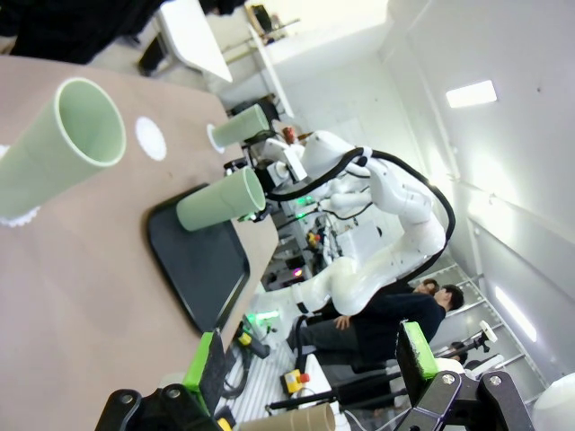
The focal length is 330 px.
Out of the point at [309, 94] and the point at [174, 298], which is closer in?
point at [174, 298]
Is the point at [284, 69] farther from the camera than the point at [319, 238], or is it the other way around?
point at [284, 69]
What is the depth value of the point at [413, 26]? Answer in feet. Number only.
11.3
